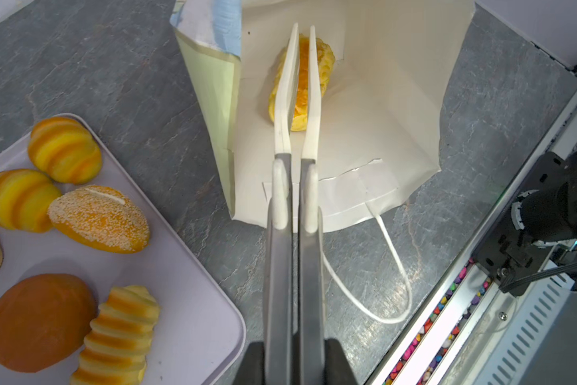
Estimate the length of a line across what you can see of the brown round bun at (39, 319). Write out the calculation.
True span: about 9.1 cm
Edges: (14, 285), (67, 357)
Span in the image = sqrt((67 - 14)^2 + (357 - 285)^2) = 89 px
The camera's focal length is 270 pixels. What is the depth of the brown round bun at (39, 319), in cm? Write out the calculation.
Distance = focal length * true span / span in the image = 270 * 9.1 / 89 = 27.6 cm
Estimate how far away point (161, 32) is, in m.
0.417
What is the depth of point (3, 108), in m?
0.378
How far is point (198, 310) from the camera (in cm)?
32.1
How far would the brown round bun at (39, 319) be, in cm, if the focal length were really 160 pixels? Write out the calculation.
Distance = focal length * true span / span in the image = 160 * 9.1 / 89 = 16.4 cm
